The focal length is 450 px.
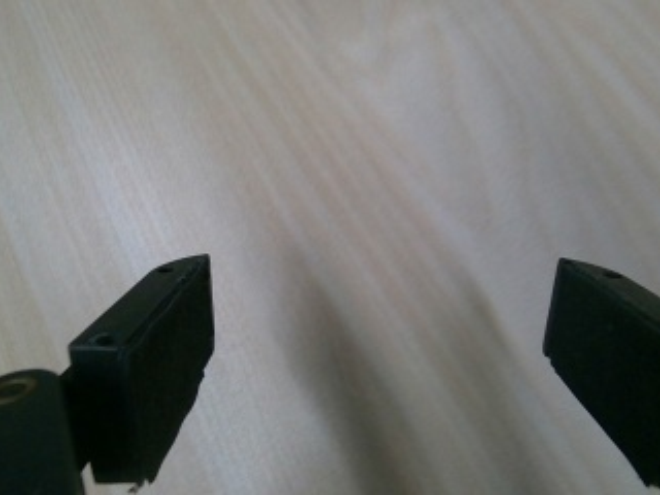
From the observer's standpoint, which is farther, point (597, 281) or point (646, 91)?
point (646, 91)

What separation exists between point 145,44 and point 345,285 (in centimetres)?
10.3

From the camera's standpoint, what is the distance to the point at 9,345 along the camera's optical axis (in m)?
0.137

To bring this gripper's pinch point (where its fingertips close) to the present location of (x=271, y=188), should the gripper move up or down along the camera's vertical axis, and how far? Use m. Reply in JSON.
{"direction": "up", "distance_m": 0.024}

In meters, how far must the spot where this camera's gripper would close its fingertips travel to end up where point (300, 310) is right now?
0.028

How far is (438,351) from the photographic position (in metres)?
0.123

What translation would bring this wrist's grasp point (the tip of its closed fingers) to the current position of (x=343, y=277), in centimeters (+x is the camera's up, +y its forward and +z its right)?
(-0.2, 1.7, -0.6)

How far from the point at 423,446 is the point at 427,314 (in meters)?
0.035

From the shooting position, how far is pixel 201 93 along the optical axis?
14.3 cm

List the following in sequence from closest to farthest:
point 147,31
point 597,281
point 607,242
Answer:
point 597,281 < point 607,242 < point 147,31

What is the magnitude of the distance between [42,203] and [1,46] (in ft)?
0.195

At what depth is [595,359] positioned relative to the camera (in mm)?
74

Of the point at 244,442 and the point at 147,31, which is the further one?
the point at 147,31

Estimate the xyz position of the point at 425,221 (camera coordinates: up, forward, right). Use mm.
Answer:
(7, 129, 28)

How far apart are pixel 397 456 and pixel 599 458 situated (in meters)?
0.052

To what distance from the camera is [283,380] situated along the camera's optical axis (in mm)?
127

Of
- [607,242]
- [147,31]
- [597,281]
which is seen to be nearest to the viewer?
[597,281]

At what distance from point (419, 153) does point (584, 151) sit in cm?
4.7

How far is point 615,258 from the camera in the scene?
0.400 feet

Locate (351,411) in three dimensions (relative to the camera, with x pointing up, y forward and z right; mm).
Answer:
(-45, 123, 6)

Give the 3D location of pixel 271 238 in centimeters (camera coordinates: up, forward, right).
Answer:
(0.3, 13.3, -1.7)

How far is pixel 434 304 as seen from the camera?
0.125m

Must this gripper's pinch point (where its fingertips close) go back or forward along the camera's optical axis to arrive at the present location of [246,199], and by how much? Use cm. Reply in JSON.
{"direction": "forward", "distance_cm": 2.3}

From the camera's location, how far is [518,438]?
11.8 centimetres

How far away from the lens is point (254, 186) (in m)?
0.136

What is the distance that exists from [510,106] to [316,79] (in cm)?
5.9
